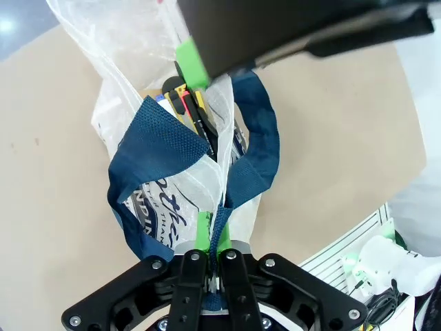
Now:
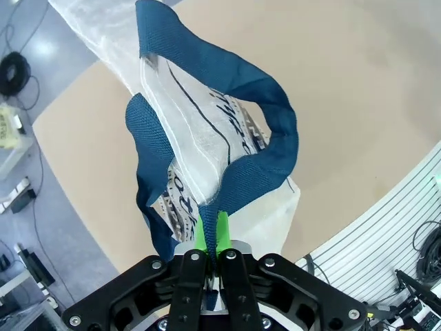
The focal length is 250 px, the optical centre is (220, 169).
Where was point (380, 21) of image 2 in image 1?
[290, 75]
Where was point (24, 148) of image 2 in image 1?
out of view
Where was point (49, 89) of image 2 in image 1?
out of view
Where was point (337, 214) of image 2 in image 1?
hidden
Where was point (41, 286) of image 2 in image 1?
out of view
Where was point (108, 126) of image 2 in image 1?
out of view
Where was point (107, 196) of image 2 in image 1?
out of view
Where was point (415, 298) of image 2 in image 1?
out of view
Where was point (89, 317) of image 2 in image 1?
on the gripper
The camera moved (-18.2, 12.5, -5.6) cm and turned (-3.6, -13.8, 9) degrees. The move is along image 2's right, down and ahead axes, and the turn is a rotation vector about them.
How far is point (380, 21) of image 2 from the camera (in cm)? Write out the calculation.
Same point in image 1: (290, 75)
Lens distortion: too large to triangulate
Estimated depth ~ 42.6 cm
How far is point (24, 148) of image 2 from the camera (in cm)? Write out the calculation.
Same point in image 1: out of view, so can't triangulate
Estimated depth ~ 131.7 cm
